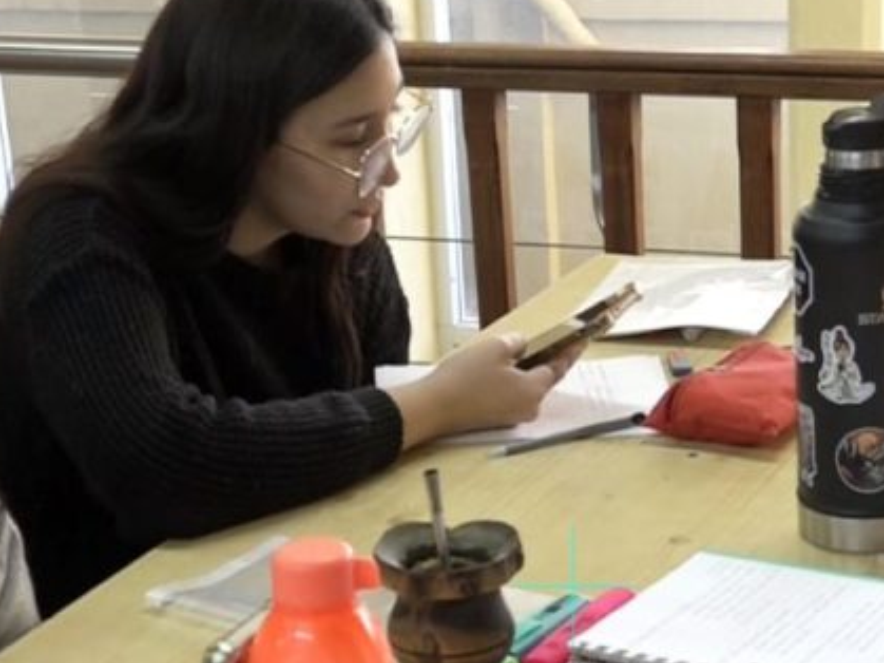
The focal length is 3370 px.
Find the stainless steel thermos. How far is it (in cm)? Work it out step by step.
Location: (863, 343)
Opposite edges: (863, 106), (868, 552)
Apparent size = sqrt((868 - 863)^2 + (552 - 106)^2) = 446 px
True size ≈ 27.1 cm
Depth = focal length * true size / apparent size = 3370 * 27.1 / 446 = 204.8 cm
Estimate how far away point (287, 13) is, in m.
2.433
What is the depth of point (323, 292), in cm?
263.0
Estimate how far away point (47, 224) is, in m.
2.342
